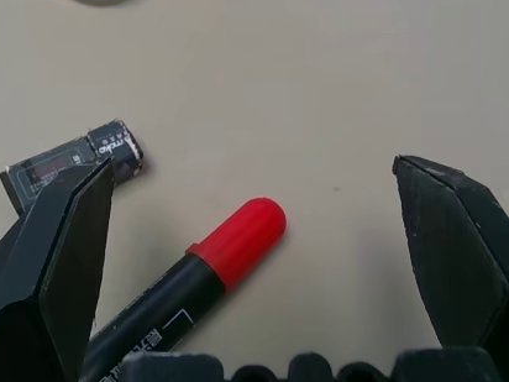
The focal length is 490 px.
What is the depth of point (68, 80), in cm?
17.9
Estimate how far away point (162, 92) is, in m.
0.185
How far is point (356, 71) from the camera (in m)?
0.206
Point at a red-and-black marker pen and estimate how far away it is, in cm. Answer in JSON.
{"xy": [214, 265], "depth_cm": 14.9}
